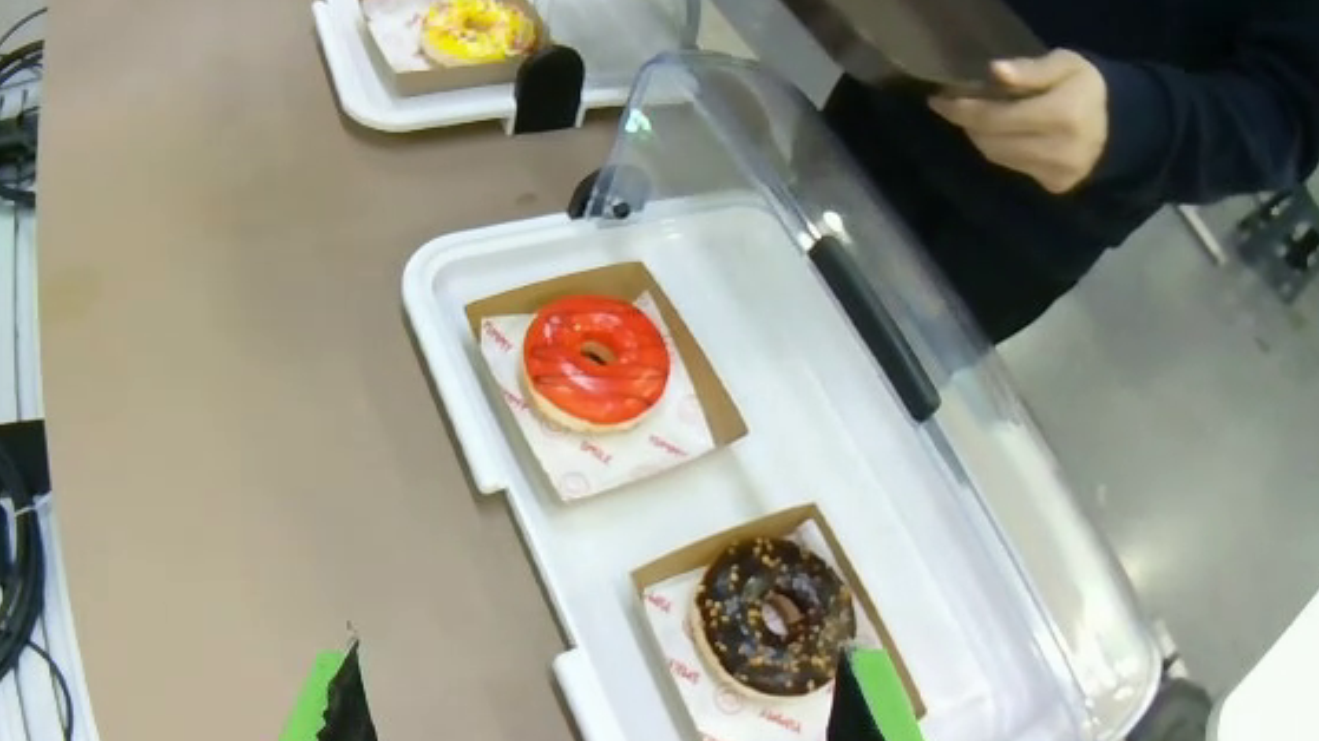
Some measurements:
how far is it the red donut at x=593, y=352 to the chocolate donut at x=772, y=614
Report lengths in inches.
7.3 in.

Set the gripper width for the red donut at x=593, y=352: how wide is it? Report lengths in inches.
3.4 in.

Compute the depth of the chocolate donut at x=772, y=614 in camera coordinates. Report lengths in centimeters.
45.0 cm.

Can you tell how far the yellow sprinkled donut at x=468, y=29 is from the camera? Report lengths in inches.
25.5 in.

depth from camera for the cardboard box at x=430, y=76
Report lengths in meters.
0.614 m.

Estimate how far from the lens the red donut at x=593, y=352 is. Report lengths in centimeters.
50.9 cm.

